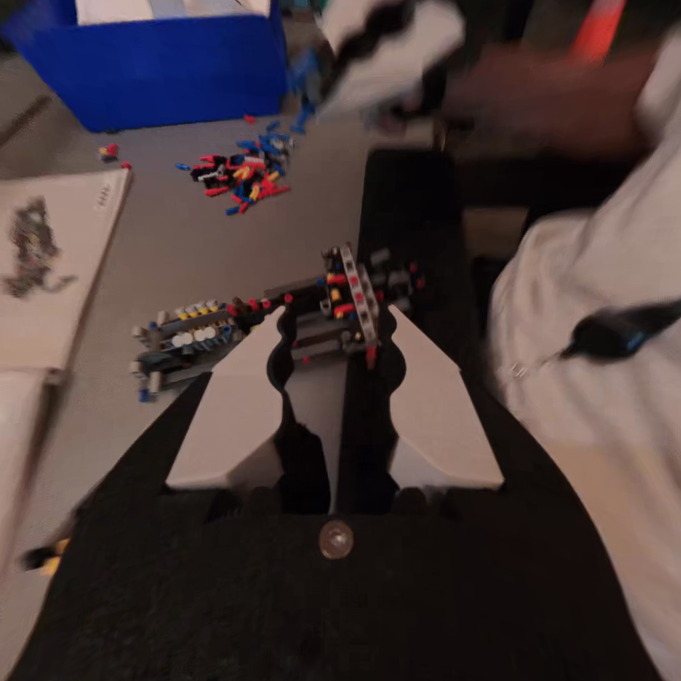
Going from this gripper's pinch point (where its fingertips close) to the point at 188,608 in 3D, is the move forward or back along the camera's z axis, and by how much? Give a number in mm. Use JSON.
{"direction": "back", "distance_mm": 111}

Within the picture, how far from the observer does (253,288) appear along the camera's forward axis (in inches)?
10.44

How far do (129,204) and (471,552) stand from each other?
42.8 centimetres

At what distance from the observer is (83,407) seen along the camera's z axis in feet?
0.726

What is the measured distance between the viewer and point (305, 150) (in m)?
0.363

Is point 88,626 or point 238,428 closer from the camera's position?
point 88,626

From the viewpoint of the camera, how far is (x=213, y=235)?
11.76 inches

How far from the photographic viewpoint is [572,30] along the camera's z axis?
2233 mm

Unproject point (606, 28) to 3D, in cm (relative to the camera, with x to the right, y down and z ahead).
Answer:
(122.9, -144.1, 131.9)

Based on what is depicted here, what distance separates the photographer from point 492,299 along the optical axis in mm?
264

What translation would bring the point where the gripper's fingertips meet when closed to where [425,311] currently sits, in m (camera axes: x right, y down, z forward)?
(0.066, -0.008, 0.070)

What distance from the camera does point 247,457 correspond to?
6.7 cm

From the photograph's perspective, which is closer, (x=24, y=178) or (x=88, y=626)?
(x=88, y=626)

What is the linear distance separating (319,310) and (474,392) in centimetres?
14.4

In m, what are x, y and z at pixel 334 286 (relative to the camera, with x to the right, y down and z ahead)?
(-0.005, -0.040, 0.215)

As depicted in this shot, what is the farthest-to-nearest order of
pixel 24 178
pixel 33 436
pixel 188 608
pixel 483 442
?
pixel 24 178 → pixel 33 436 → pixel 483 442 → pixel 188 608

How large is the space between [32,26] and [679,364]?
69.1 cm

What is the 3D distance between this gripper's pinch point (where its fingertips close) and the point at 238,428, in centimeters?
9.1

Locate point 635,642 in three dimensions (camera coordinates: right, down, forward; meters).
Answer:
(0.044, 0.045, 0.042)

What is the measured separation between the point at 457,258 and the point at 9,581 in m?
0.382

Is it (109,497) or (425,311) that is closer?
(109,497)

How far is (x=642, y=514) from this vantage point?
0.157m

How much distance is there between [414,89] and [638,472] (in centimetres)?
25.5

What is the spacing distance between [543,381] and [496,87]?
26.1 centimetres

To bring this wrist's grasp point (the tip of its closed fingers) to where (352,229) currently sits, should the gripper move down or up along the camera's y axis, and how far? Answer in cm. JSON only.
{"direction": "up", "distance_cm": 10.0}

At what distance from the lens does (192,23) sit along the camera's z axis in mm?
309

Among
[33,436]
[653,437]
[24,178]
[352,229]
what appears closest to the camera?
[653,437]
